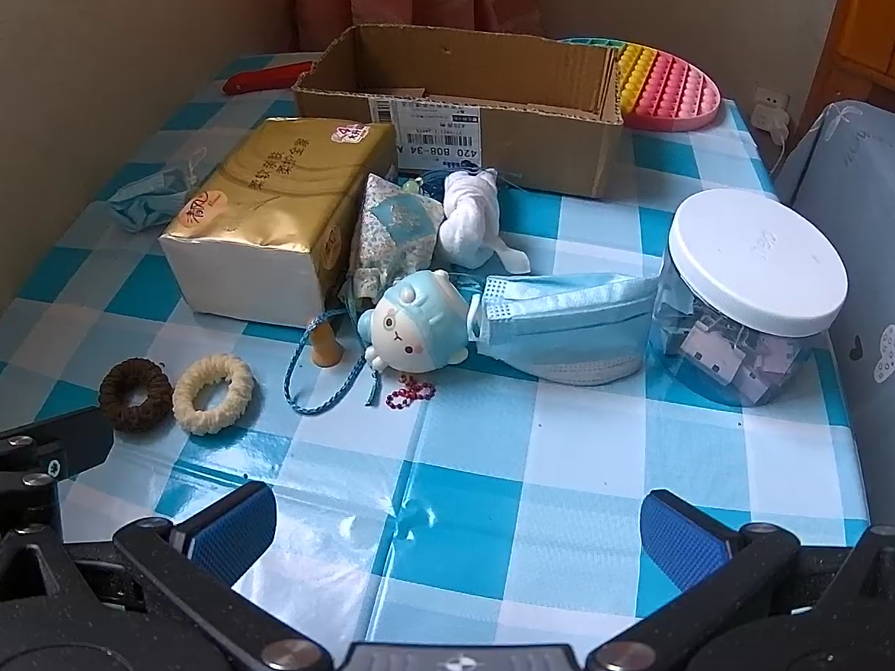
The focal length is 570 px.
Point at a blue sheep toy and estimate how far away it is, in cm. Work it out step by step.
Position in the image: (416, 325)
Edges: (400, 279), (429, 371)
Apparent size = sqrt((429 - 400)^2 + (371 - 279)^2) = 96 px
Real size: about 4.6 cm
Distance from the camera = focal length * real size / apparent size = 570 * 4.6 / 96 = 27.3 cm
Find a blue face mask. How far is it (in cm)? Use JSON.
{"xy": [568, 325], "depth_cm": 25.6}
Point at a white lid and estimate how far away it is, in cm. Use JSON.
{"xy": [755, 302], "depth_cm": 23.0}
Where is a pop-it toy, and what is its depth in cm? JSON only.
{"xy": [667, 85], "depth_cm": 50.1}
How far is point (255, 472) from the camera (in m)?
0.254
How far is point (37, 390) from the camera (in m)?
0.281
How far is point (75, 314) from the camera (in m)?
0.320
